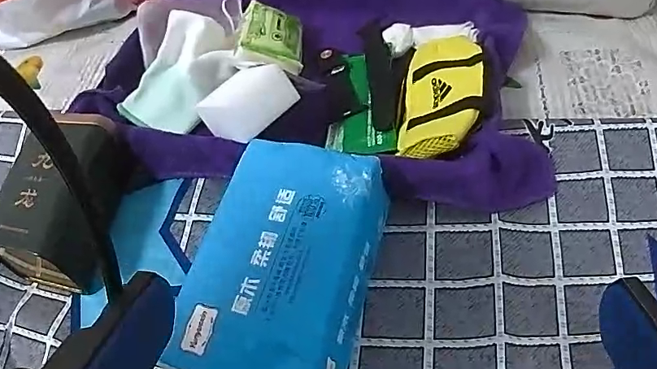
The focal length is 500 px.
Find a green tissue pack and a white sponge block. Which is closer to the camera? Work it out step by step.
Green tissue pack: at (271, 31), depth ≈ 39.7 cm
White sponge block: at (249, 98), depth ≈ 31.5 cm
Comparison: 31.5 < 39.7
Answer: white sponge block
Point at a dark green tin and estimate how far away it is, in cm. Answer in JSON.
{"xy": [50, 208], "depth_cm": 27.5}
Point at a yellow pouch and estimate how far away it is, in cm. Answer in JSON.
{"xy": [444, 98], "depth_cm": 35.1}
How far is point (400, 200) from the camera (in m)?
0.341
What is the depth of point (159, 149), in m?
0.343
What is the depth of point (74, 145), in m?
0.310
